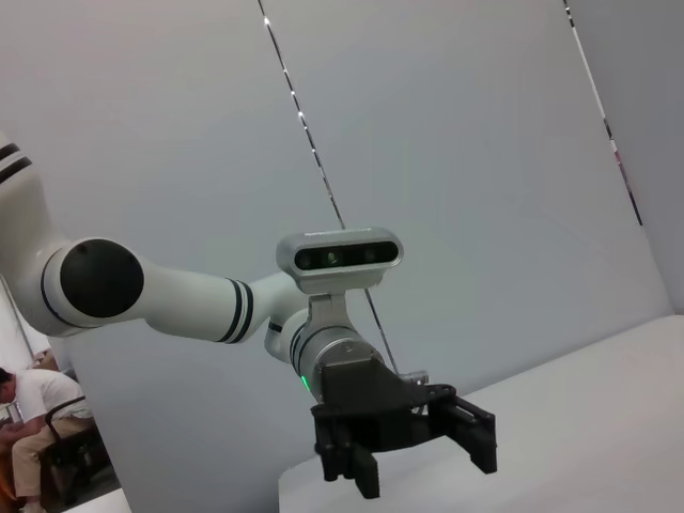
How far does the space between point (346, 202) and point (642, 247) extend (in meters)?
0.43

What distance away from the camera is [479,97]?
0.90 meters

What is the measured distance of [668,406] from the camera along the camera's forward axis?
2.157ft

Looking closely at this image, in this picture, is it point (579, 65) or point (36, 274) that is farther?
point (579, 65)

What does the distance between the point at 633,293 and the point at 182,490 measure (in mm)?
684

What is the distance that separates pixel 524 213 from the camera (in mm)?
917

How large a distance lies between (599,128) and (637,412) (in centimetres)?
42.7

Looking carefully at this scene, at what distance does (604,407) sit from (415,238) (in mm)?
329

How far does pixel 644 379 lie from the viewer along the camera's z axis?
744mm

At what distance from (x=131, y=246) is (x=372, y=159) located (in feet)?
1.12

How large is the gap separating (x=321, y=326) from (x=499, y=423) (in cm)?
33.3

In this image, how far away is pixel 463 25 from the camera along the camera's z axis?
0.90 metres

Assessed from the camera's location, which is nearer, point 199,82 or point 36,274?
point 36,274

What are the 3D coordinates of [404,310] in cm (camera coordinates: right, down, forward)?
(7.8, 7.4, 90.6)

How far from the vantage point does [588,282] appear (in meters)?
0.93

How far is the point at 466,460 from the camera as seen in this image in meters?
0.70

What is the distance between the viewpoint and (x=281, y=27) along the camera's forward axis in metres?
0.87

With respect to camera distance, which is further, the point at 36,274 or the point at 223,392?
the point at 223,392

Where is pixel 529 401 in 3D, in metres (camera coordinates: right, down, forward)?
(0.224, 0.178, 0.807)

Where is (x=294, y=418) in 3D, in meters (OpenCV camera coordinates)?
(-0.075, 0.220, 0.886)

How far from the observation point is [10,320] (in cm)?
400.0
